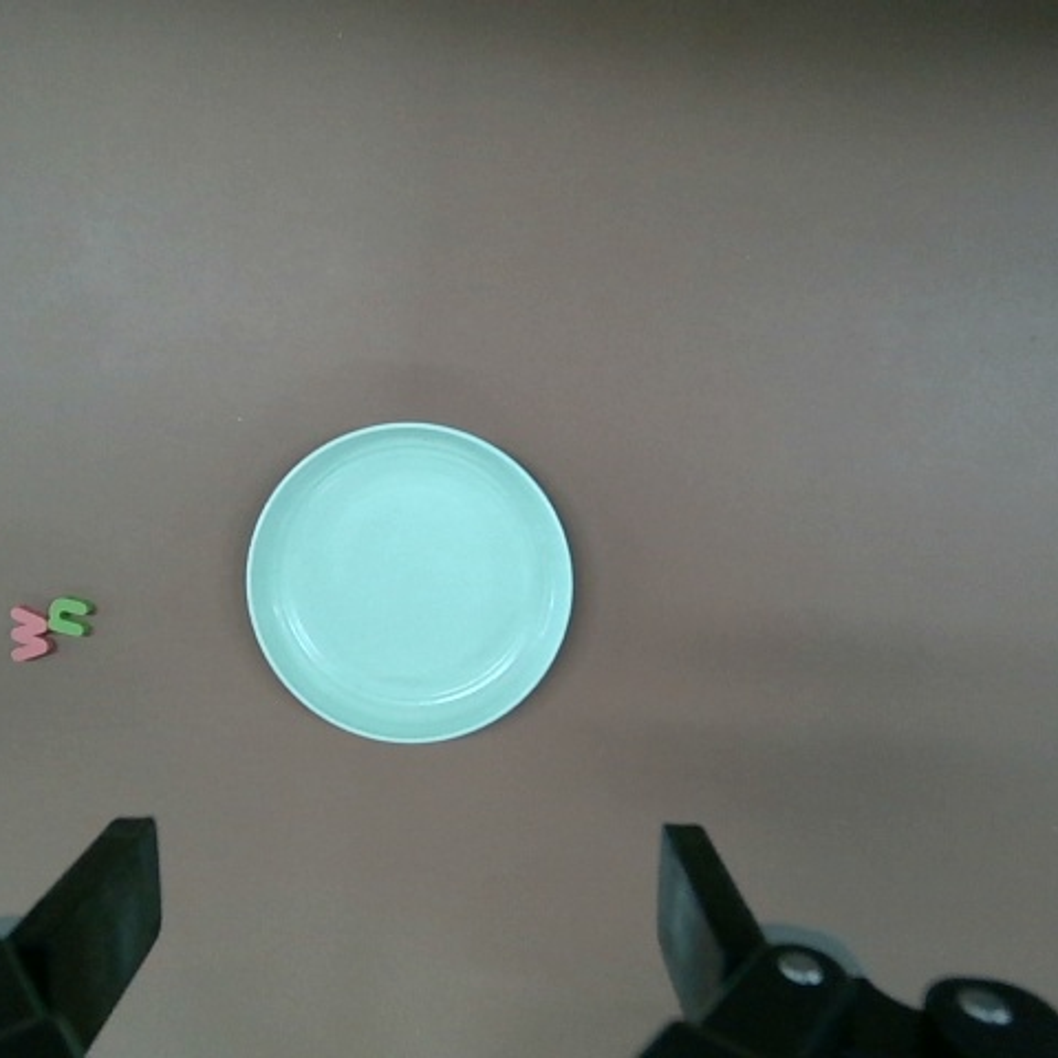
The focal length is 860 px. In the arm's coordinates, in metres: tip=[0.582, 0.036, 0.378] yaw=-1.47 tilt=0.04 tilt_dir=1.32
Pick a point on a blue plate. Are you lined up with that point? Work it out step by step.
Blue plate: at (411, 585)
Going straight down, the gripper lands at: (473, 566)
Offset right in the image ≈ -0.039 m
Offset up in the image ≈ -0.011 m
Image right, in the arm's axes = (cos(yaw), sin(yaw)) = (cos(-1.47), sin(-1.47)) = (0.101, -0.995)
Image up, in the arm's axes = (-sin(yaw), cos(yaw)) = (0.995, 0.101)
Move = offset right * image right + offset up * image up = -0.039 * (0.101, -0.995) + (-0.011) * (0.995, 0.101) = (-0.015, 0.038) m
Target = tip + move = (0.582, 0.036) + (-0.015, 0.038) = (0.567, 0.074) m
Distance to move = sqrt((-0.015)^2 + 0.038^2) = 0.041 m
Lined up (within 0.02 m)? 0.041 >= 0.02, so no
